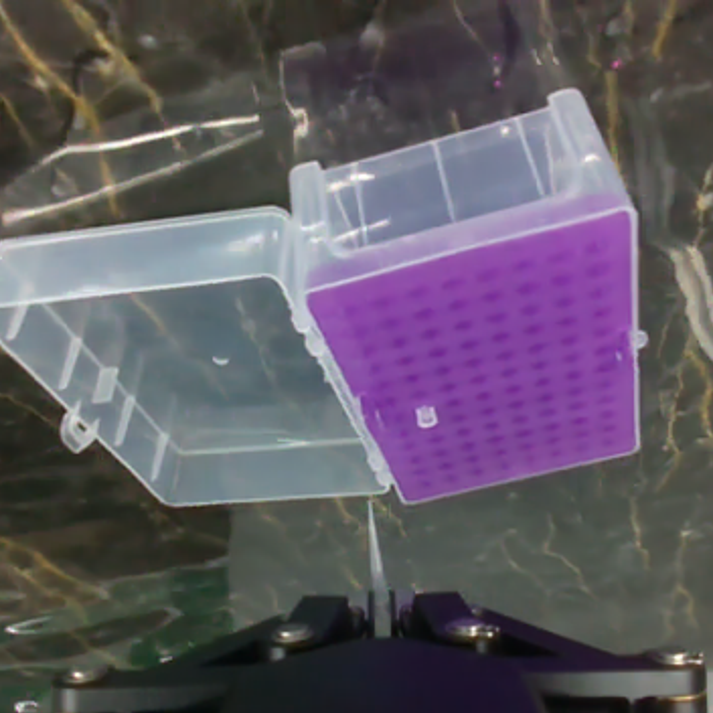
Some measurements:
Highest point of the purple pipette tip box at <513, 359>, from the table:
46 mm
